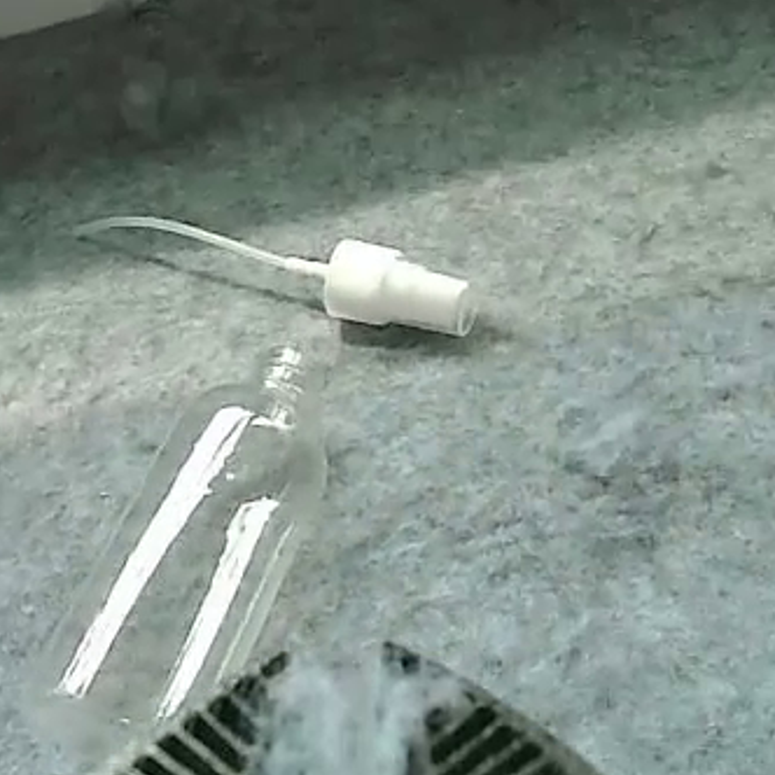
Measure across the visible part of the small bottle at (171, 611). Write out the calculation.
Actual size ≈ 12.6 cm
Edge pixels: (87, 757), (315, 366)
Apparent size = sqrt((315 - 87)^2 + (757 - 366)^2) = 453 px
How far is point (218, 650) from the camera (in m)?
0.259
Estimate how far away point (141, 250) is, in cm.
35.2
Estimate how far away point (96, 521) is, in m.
0.290
